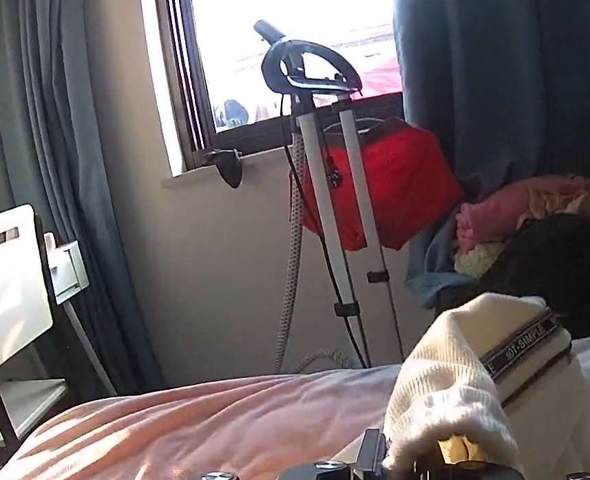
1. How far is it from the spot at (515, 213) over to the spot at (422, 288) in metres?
Around 0.29 m.
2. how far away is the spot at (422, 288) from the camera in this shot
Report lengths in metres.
Around 1.22 m.
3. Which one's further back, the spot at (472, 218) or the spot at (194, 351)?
The spot at (194, 351).
